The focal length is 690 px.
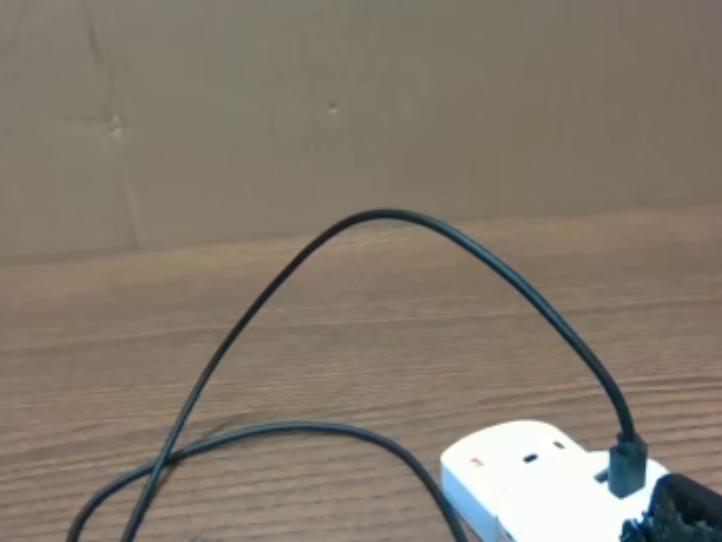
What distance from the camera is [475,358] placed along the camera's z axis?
0.443 metres

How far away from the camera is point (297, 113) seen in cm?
59.4

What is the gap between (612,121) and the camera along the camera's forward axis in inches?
24.18

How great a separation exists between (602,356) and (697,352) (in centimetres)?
5.8

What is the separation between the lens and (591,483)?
0.267 meters

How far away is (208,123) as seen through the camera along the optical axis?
0.594 metres

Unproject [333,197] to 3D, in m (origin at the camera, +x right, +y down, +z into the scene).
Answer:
(-0.026, -0.067, 0.630)

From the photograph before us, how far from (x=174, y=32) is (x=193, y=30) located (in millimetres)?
16

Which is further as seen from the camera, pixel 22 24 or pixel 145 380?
pixel 22 24

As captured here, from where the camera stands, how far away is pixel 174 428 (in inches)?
15.04

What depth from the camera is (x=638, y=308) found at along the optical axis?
0.489 meters

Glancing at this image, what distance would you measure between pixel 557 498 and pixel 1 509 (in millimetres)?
277

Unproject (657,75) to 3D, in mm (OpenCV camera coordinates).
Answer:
(252, -168, 599)

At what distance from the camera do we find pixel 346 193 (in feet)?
2.061

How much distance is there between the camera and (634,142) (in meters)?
0.624

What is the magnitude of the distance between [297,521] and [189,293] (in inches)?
10.44

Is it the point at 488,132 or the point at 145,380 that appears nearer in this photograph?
the point at 145,380

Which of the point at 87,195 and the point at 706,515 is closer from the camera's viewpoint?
the point at 706,515

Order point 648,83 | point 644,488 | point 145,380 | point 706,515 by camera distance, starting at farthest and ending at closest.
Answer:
point 648,83 → point 145,380 → point 644,488 → point 706,515

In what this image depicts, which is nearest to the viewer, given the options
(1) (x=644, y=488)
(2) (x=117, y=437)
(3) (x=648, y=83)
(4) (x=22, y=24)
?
(1) (x=644, y=488)

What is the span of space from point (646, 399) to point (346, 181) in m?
0.323

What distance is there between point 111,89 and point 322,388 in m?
0.335

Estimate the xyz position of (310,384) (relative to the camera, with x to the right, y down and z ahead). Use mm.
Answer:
(-32, 70, 430)
